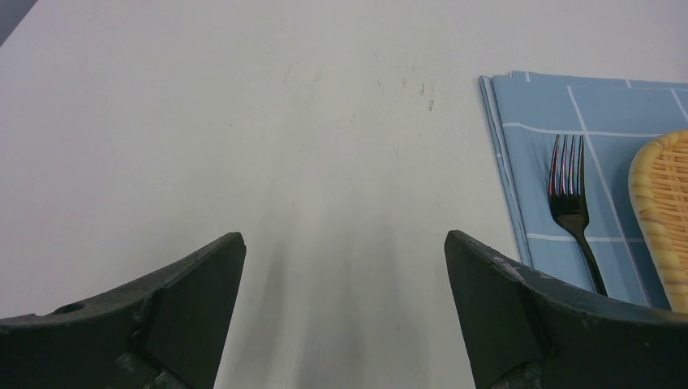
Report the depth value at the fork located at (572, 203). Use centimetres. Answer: 22.0 centimetres.
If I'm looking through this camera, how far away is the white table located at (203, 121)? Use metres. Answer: It's 0.244 metres away.
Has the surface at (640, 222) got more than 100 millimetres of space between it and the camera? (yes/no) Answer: Yes.
